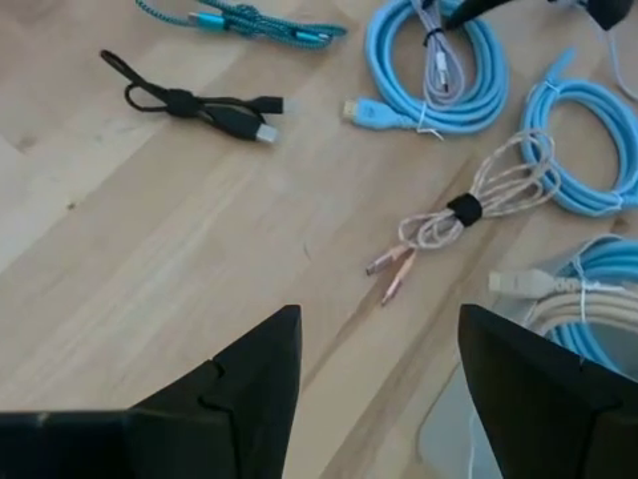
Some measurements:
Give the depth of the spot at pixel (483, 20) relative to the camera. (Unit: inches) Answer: Estimated at 14.6 inches.
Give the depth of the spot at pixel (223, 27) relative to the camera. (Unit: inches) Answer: Estimated at 12.7 inches.
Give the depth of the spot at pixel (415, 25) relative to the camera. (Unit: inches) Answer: Estimated at 14.6 inches.
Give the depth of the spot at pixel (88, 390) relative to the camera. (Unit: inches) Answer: Estimated at 10.4 inches.
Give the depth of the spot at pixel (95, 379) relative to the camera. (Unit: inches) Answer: Estimated at 10.4 inches.
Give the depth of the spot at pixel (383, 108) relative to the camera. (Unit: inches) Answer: Estimated at 13.2 inches.
